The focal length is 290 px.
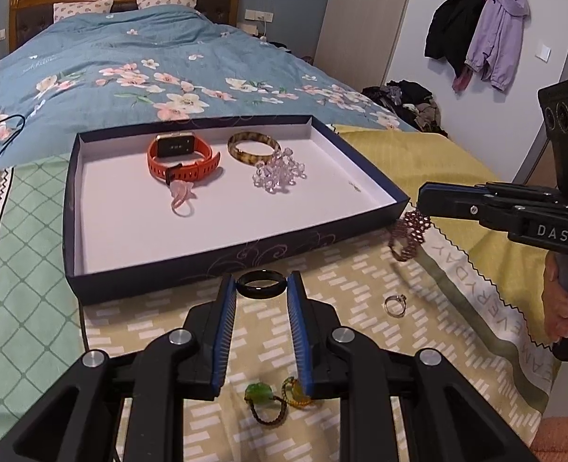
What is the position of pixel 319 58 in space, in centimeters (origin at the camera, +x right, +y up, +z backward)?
(36.5, 161.9, -239.7)

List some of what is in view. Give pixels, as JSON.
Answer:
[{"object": "dark bangle", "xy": [260, 283]}]

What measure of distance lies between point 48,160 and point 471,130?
188.6 centimetres

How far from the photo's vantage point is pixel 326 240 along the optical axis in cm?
23.8

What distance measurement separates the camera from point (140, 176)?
0.252m

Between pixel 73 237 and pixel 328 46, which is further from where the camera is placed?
pixel 328 46

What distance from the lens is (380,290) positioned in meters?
0.224

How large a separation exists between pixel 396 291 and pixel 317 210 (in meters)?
0.106

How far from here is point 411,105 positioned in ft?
4.960

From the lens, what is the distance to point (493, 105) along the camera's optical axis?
47.88 inches

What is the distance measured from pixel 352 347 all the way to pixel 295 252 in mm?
150

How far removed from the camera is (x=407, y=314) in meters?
0.212

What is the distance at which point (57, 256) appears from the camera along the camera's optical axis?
0.551 feet

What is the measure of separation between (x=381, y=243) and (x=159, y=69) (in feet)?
2.636

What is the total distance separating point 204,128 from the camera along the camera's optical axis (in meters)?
0.309

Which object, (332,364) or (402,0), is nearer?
(332,364)

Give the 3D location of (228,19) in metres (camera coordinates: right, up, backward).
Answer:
(-0.395, 1.610, -1.761)

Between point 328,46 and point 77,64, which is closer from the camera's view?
point 77,64
